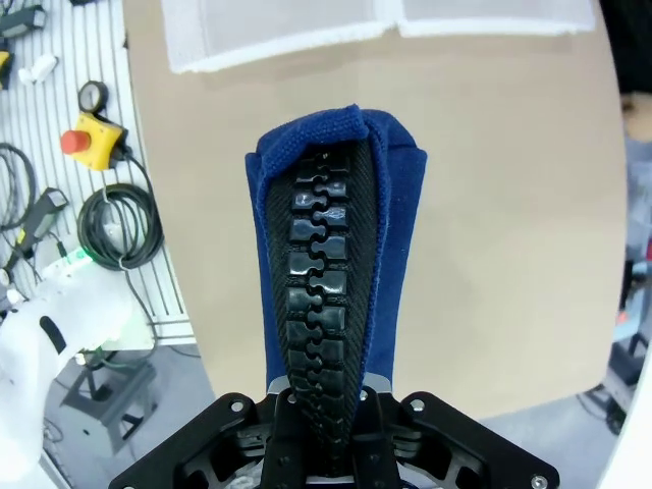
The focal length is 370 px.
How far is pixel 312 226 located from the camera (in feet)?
0.260

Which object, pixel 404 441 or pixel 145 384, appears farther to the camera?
pixel 145 384

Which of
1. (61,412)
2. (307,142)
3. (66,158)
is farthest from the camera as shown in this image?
(61,412)

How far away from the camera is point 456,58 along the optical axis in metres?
0.344

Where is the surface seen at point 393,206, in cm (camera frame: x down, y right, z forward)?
(-1.6, 2.4, 12.8)

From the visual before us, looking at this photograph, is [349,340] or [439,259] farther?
[439,259]

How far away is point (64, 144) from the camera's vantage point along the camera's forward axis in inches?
17.12

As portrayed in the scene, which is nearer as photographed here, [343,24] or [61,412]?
[343,24]

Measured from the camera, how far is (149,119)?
38.7cm

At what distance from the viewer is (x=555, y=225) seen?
38.8 centimetres

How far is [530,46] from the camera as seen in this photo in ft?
1.079

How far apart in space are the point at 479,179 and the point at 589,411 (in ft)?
6.402

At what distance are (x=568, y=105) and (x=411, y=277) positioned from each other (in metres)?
0.285

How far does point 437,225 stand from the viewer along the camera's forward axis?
40.1 cm

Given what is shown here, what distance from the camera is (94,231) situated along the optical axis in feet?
1.794

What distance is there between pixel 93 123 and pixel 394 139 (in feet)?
1.778

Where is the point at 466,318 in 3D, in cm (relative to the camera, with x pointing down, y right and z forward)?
(8.3, 17.3, 43.2)

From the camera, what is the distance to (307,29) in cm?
34.6

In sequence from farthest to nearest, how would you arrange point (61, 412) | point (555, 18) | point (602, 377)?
1. point (61, 412)
2. point (602, 377)
3. point (555, 18)

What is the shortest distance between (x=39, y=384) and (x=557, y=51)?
2.533 feet

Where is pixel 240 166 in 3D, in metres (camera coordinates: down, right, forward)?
(-0.095, -0.095, 0.397)

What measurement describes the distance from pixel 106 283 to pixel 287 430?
0.589 metres

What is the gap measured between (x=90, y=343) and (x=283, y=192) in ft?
1.970
